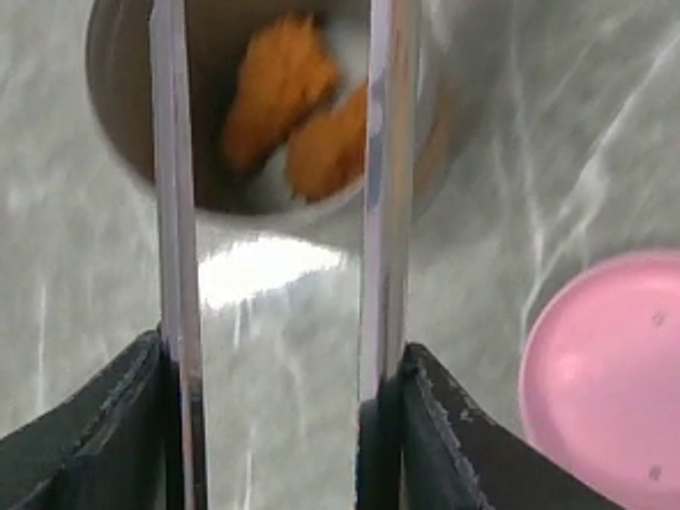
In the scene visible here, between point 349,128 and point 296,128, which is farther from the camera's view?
point 296,128

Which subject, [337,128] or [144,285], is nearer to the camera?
[337,128]

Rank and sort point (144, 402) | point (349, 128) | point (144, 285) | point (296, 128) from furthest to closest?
point (144, 285)
point (296, 128)
point (349, 128)
point (144, 402)

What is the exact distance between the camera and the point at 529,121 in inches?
15.90

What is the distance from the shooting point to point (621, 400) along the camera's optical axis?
385 mm

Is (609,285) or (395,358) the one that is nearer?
(395,358)

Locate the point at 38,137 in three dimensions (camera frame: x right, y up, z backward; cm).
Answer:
(-15.0, 5.8, -44.4)

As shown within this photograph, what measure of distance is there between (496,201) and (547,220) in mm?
24

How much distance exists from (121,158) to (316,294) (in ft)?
0.537

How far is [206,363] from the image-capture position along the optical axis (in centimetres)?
42.6

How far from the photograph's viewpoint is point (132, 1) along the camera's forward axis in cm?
27.8

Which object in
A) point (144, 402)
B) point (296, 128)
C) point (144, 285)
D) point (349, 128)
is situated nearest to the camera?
point (144, 402)

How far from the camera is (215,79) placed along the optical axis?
385 millimetres

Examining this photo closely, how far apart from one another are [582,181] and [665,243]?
4.4 centimetres

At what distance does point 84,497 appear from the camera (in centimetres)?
8.5

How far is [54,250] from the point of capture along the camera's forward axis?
441 mm

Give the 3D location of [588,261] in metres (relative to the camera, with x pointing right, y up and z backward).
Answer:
(0.109, -0.003, -0.397)

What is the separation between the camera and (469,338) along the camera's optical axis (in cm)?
40.5

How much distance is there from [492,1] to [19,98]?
23.5 cm

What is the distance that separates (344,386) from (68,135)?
18.3cm

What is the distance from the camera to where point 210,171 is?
395 mm

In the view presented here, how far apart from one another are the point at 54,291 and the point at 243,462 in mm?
125

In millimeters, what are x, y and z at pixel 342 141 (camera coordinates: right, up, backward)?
(1, 47, -378)
